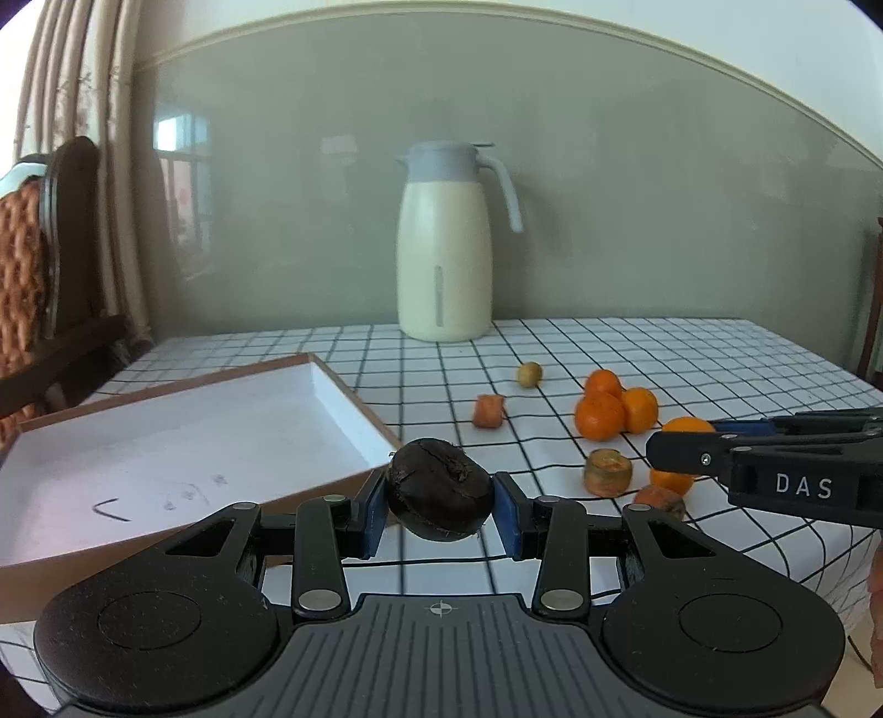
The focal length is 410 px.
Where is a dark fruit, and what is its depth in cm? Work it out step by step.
Position in the image: (440, 488)
Endpoints: (394, 454), (479, 528)
Size in the image = √((479 − 394)² + (528 − 454)²) = 113 px
Physical size ≈ 3.8 cm
Depth = focal length × physical size / size in the image = 410 × 3.8 / 113 = 13.8 cm
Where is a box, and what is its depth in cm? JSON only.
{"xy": [182, 437], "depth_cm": 31.7}
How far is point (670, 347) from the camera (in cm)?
53.2
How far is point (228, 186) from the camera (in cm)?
56.0
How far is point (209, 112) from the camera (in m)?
0.503
